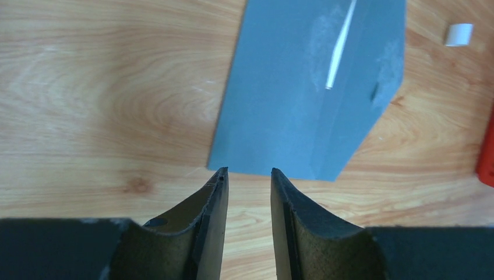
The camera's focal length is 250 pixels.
<question>Hey, is the small white cap at (460, 30) within 50 cm of your fingertips right now? Answer yes or no.</question>
<answer>yes</answer>
